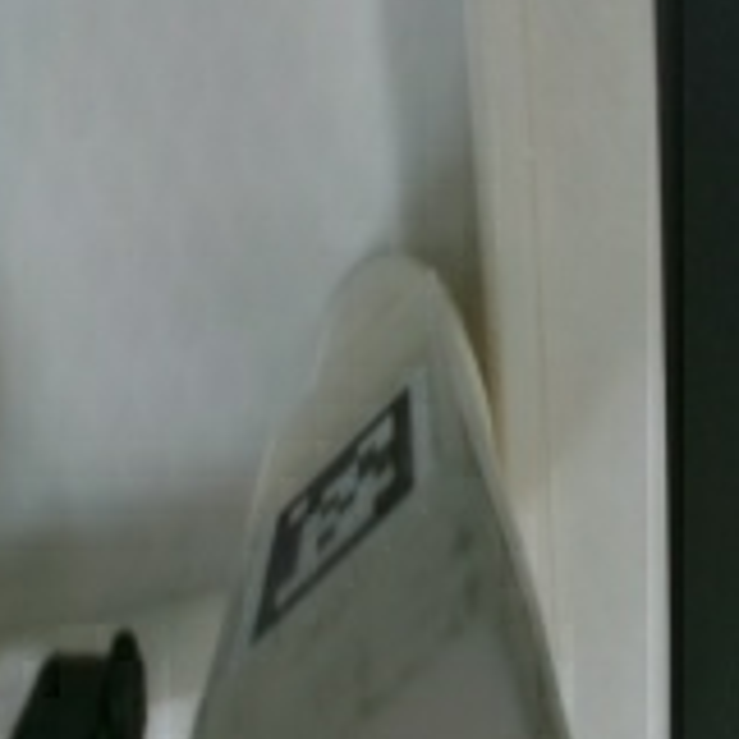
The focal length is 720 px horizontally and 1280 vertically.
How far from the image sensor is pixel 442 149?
0.460 ft

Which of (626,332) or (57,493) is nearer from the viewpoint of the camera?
(626,332)

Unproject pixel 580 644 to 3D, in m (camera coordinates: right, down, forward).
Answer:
(0.037, 0.027, 0.128)

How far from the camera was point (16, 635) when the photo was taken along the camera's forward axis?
0.511 feet

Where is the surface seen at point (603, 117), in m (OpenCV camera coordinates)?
(0.037, -0.023, 0.114)

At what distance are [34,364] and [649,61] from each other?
0.119 metres

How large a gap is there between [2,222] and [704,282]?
0.140 metres

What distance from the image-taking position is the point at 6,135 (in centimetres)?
14.1

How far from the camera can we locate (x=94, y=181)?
0.466 ft

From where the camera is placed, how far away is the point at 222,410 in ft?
0.486

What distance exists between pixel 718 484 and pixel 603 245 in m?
0.057

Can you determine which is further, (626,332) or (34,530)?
(34,530)

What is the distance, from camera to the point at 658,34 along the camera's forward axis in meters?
0.139

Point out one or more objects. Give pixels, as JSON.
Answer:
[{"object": "leg", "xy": [383, 553]}]

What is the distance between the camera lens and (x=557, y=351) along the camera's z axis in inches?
4.73

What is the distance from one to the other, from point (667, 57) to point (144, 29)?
0.101m

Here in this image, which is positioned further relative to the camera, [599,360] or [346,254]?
[346,254]

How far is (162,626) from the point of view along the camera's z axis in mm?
152
